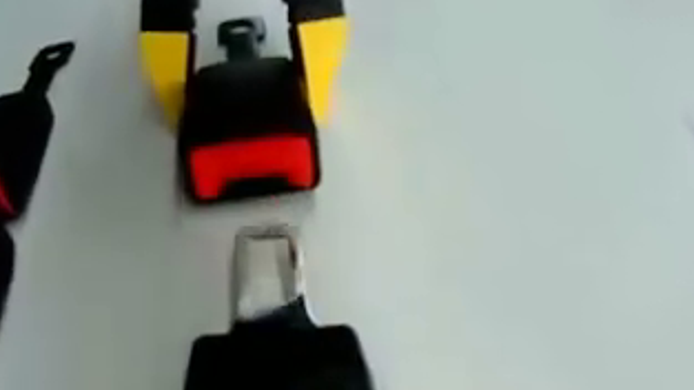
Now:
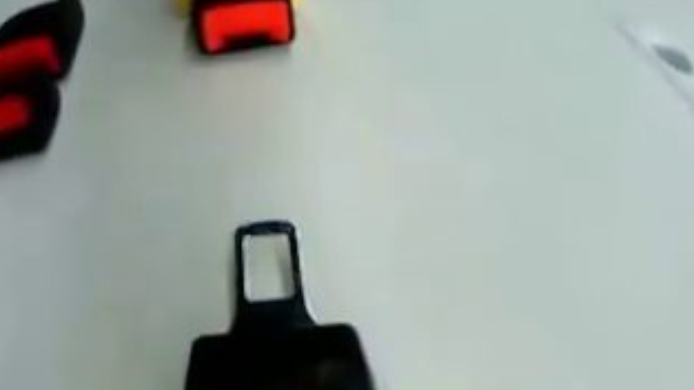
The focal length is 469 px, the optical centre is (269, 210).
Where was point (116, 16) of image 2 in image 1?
[92, 109]
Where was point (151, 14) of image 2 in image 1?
[133, 113]
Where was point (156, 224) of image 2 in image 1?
out of view
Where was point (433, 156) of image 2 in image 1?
[494, 382]
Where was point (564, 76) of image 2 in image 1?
[645, 222]
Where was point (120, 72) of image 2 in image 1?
[89, 213]
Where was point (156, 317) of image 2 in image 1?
out of view
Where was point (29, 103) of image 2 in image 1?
out of view
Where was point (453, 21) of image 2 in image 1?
[517, 139]
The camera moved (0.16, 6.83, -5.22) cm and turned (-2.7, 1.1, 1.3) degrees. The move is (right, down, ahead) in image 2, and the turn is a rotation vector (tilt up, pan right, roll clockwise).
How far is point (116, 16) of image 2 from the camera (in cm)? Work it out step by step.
Match in image 1: (92, 109)
Lens distortion: too large to triangulate
Estimated depth: about 27.4 cm
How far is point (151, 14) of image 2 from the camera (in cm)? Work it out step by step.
Match in image 1: (133, 113)
Lens distortion: too large to triangulate
Estimated depth: about 27.1 cm
